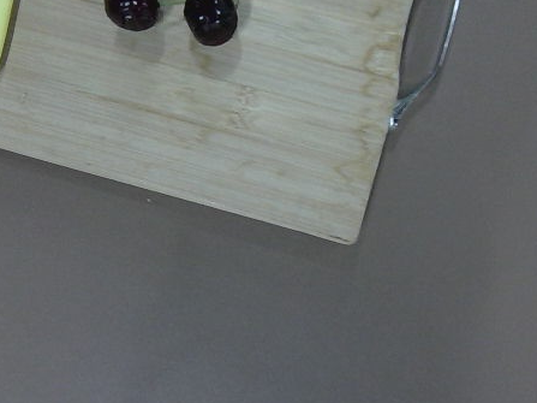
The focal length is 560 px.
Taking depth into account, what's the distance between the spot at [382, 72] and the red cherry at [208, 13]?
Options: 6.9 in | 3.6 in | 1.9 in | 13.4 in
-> 3.6 in
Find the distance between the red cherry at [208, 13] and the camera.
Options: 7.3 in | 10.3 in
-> 10.3 in
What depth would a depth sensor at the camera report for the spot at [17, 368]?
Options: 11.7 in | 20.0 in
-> 11.7 in
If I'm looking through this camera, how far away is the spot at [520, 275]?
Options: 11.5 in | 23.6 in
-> 11.5 in
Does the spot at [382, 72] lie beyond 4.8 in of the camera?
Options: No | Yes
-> Yes
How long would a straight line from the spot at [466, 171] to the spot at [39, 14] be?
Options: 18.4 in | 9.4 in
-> 9.4 in
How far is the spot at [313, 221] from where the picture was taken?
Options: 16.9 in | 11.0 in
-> 11.0 in
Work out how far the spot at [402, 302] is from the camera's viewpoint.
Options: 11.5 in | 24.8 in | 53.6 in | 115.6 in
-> 11.5 in
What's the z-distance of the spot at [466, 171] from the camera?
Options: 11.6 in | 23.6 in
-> 11.6 in
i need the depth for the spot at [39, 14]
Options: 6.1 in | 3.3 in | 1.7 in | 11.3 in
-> 11.3 in
